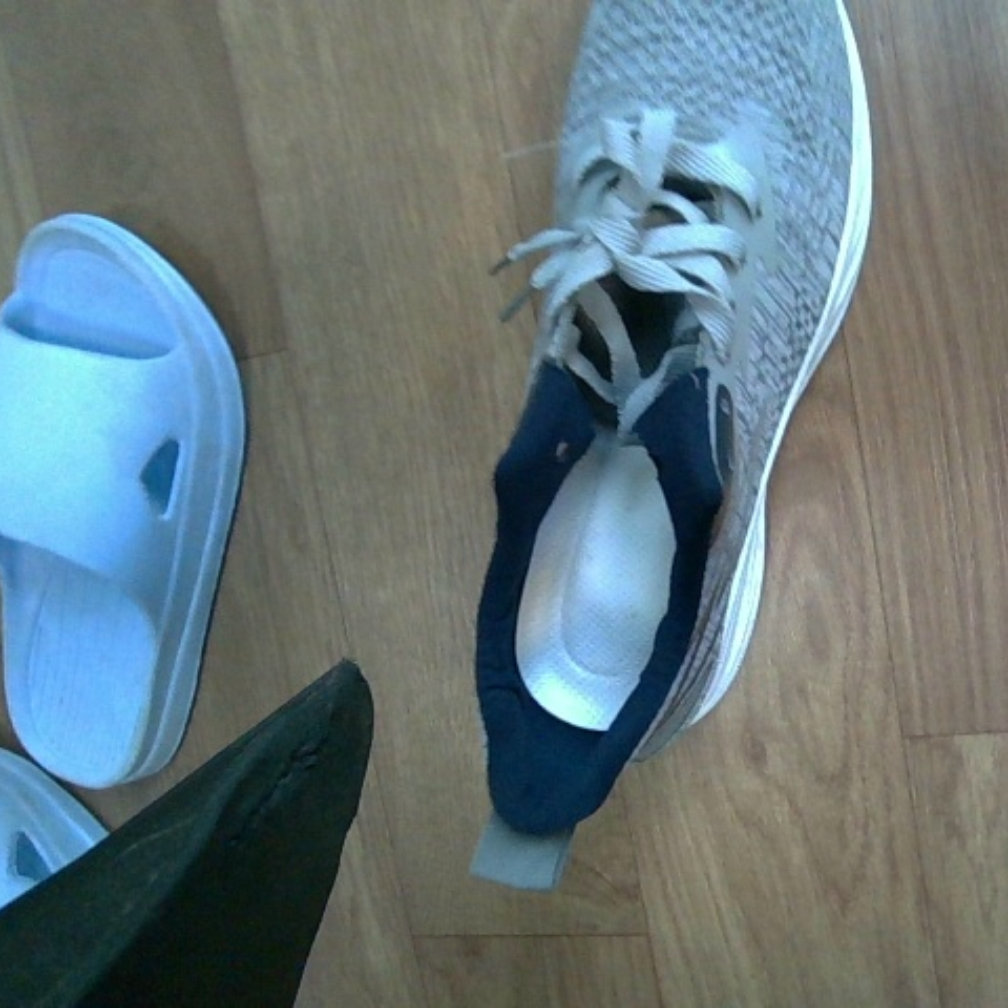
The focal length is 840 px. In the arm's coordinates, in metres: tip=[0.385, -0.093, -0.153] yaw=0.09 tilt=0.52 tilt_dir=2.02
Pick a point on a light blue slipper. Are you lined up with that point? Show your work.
Light blue slipper: at (93, 507)
Going straight down, the gripper lands at: (754, 565)
Gap right in the image ≈ -0.239 m
Gap up in the image ≈ 0.013 m
Image right, in the arm's axes = (cos(yaw), sin(yaw)) = (cos(0.09), sin(0.09)) = (0.996, 0.090)
Image up, in the arm's axes = (-sin(yaw), cos(yaw)) = (-0.090, 0.996)
Move = gap right × image right + gap up × image up = -0.239 × (0.996, 0.090) + 0.013 × (-0.090, 0.996) = (-0.239, -0.009) m
Target = tip + move = (0.385, -0.093) + (-0.239, -0.009) = (0.146, -0.102) m
Distance to move = √((-0.239)² + (-0.009)²) = 0.239 m
Lined up (within 0.02 m)? 0.239 ≥ 0.02, so no
